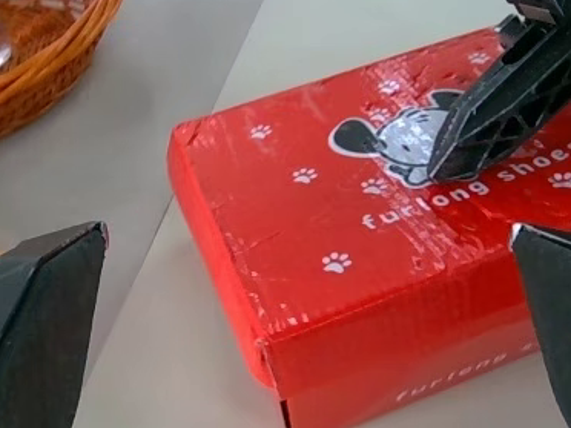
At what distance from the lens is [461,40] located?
0.306m

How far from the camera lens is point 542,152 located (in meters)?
0.235

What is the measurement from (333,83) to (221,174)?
0.079m

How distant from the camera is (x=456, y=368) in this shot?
0.244m

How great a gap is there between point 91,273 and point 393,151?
176 mm

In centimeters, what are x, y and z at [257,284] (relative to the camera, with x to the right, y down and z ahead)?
(-1.0, 2.4, 20.9)

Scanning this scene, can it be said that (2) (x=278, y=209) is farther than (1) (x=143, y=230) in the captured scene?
No

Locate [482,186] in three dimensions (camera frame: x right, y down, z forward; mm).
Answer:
(73, -10, 228)

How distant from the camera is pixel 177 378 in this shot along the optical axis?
0.279m

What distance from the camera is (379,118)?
10.52 inches

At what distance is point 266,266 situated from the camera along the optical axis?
8.47 inches

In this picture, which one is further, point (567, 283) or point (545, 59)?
point (545, 59)

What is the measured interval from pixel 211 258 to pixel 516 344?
0.422 feet

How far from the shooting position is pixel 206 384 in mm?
275

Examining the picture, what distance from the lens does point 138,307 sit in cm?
30.8

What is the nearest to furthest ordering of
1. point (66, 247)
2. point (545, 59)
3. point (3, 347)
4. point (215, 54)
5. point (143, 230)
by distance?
point (3, 347) → point (66, 247) → point (545, 59) → point (143, 230) → point (215, 54)

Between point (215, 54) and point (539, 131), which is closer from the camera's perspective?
point (539, 131)

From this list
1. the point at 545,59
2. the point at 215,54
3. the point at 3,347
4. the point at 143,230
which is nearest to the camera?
the point at 3,347

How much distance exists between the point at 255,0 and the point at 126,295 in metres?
0.302

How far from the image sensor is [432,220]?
0.220 metres

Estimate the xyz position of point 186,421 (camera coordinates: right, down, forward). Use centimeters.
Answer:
(-4.3, 9.1, 26.3)

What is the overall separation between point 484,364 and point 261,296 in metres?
0.107

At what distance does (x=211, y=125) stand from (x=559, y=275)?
0.212 meters
